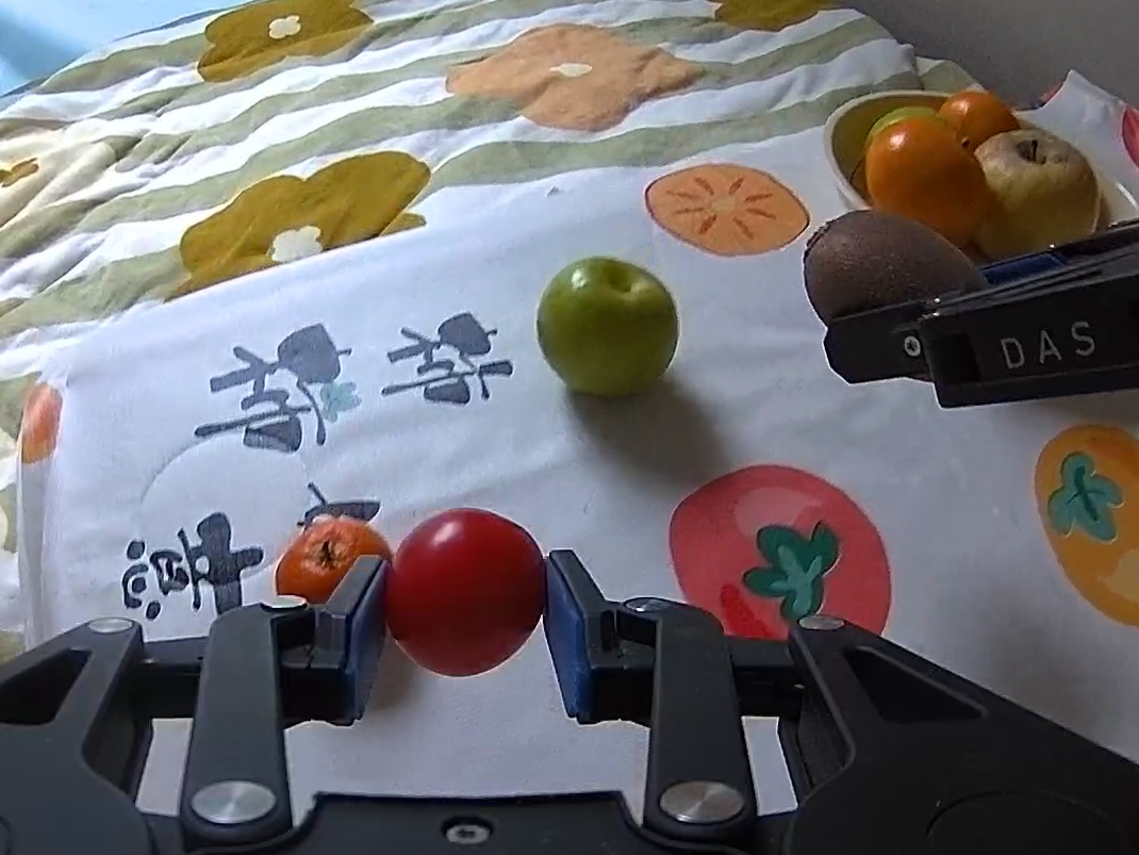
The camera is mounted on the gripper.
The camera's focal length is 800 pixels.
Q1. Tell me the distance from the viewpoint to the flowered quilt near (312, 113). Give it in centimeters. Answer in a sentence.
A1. In camera coordinates, the flowered quilt near (312, 113) has a depth of 88.8cm.

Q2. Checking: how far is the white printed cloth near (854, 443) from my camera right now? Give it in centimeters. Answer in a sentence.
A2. The estimated depth of the white printed cloth near (854, 443) from the camera is 27.7cm.

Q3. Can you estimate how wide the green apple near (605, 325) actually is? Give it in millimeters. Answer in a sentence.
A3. The green apple near (605, 325) is approximately 53mm in width.

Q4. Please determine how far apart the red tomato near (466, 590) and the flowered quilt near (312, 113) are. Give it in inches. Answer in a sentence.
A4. A string stretched from the red tomato near (466, 590) to the flowered quilt near (312, 113) would measure 33.7in.

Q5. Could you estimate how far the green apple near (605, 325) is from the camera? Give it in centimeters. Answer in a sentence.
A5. From the lens, the green apple near (605, 325) is about 27.7cm away.

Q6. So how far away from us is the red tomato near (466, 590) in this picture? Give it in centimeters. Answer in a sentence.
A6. Looking through the camera, the red tomato near (466, 590) is about 13.6cm away.

